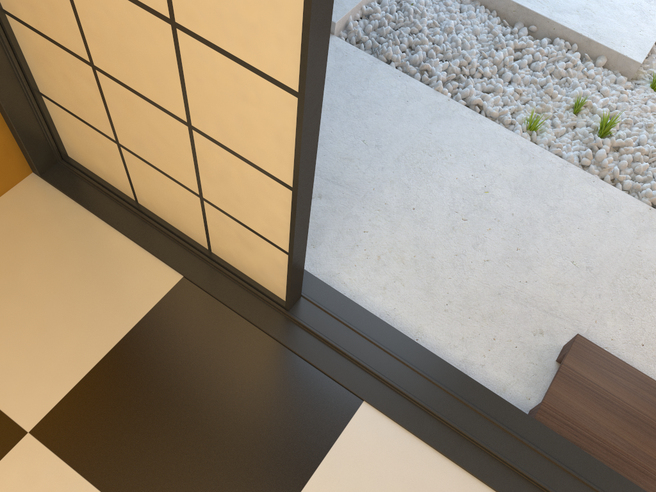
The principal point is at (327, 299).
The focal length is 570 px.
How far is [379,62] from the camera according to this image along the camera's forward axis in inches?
97.1

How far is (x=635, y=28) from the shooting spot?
8.72 feet

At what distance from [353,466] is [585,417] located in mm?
714

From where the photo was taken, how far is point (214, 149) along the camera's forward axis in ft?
4.26

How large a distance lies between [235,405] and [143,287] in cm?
46

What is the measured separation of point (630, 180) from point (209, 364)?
6.06 ft

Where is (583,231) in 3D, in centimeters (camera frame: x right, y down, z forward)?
(96, -26, 213)

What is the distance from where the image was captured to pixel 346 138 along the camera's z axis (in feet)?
7.34

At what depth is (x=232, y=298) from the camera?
1700mm

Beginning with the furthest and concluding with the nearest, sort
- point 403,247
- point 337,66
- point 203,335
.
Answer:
point 337,66
point 403,247
point 203,335

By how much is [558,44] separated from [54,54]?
7.27 ft

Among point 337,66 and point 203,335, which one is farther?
point 337,66

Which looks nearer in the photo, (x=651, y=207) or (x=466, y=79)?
(x=651, y=207)

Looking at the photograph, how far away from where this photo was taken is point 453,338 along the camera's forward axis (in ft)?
6.11

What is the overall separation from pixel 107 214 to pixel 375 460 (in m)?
1.12

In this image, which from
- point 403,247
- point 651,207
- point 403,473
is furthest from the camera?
point 651,207

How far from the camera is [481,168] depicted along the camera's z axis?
223cm

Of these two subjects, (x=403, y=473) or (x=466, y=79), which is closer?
(x=403, y=473)

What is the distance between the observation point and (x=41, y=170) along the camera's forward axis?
6.02 feet

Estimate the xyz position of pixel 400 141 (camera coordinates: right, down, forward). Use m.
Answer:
(0.29, -0.63, 2.26)

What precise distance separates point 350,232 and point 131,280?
0.77 meters

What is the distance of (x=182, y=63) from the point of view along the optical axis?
3.71 ft

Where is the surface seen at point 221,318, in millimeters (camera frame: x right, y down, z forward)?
(-313, 57, 1672)
